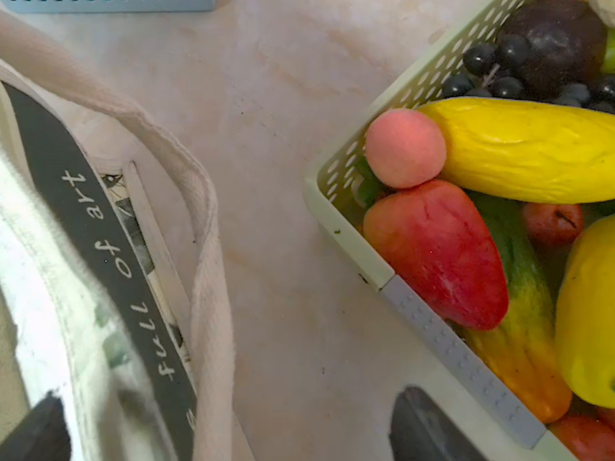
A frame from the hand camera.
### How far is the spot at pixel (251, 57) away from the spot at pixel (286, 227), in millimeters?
I'd say 133 mm.

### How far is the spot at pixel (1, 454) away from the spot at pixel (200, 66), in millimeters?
I'd say 331 mm.

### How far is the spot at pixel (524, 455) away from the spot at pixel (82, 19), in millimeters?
I'd say 424 mm.

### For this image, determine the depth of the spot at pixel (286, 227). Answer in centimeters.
It's about 33.5 cm away.

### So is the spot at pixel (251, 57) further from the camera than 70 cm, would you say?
no

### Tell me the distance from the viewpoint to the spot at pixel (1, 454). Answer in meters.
0.076 m.

